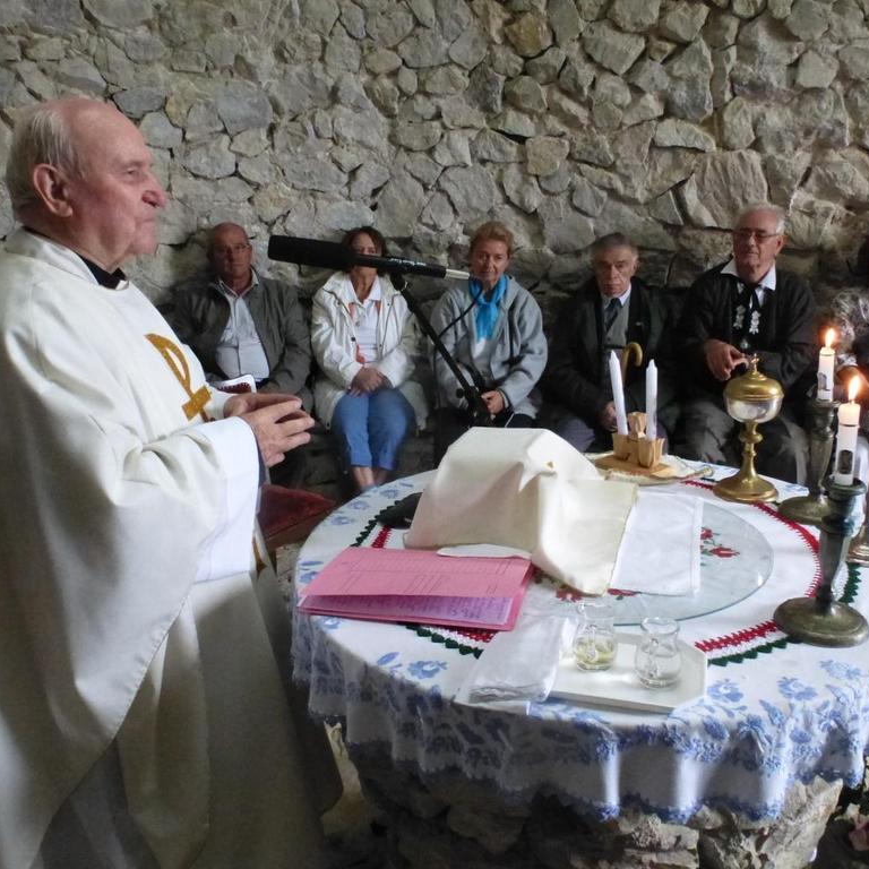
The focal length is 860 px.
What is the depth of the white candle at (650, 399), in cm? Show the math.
Edges: (651, 360), (651, 439)
Real span parallel to the image plane ≈ 17.2 cm
Span in pixels = 439 - 360 = 79 px
Distance = focal length · real span / span in pixels = 860 · 17.2 / 79 = 187.2 cm
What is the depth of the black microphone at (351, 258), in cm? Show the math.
Edges: (267, 247), (467, 273)
Real span parallel to the image plane ≈ 39.7 cm
Span in pixels = √((467 - 267)² + (273 - 247)²) = 202 px
Distance = focal length · real span / span in pixels = 860 · 39.7 / 202 = 169.0 cm
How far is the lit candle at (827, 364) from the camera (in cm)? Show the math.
Edges: (829, 327), (824, 401)
Real span parallel to the image plane ≈ 14.1 cm
Span in pixels = √((829 - 824)² + (401 - 327)²) = 74 px
Distance = focal length · real span / span in pixels = 860 · 14.1 / 74 = 163.9 cm
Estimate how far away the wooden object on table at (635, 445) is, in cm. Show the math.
Edges: (638, 412), (638, 469)
Real span parallel to the image plane ≈ 12.7 cm
Span in pixels = 469 - 412 = 57 px
Distance = focal length · real span / span in pixels = 860 · 12.7 / 57 = 191.6 cm
